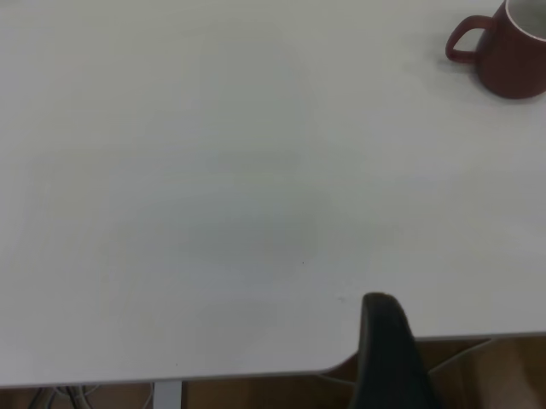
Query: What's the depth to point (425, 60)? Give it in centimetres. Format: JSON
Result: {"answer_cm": 59.2}
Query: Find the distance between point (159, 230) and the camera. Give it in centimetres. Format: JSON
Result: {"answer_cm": 50.3}
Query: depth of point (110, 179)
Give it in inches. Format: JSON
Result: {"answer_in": 20.7}
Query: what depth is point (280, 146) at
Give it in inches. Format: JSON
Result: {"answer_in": 21.4}
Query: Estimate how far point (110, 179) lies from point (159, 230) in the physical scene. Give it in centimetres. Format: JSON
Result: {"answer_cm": 7.7}
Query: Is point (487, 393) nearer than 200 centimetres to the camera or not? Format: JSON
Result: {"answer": true}
